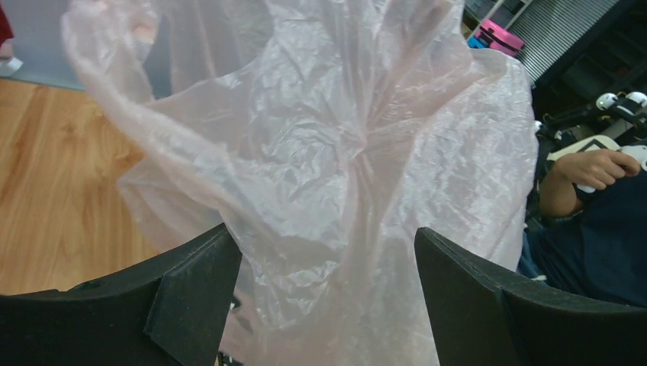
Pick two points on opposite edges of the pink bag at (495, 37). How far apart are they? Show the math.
Physical span ≈ 48.6 cm
Opposite edges: (480, 28), (518, 51)
Span in pixels = √((518 − 480)² + (51 − 28)²) = 44 px
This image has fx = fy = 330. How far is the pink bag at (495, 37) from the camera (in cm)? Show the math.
Distance from the camera = focal length × physical span / span in pixels = 330 × 48.6 / 44 = 364.5 cm
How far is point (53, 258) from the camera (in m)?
0.42
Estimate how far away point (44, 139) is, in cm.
51.9
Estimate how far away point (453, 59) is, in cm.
21.3
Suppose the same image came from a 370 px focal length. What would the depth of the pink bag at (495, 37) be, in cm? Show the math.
Distance from the camera = focal length × physical span / span in pixels = 370 × 48.6 / 44 = 408.7 cm
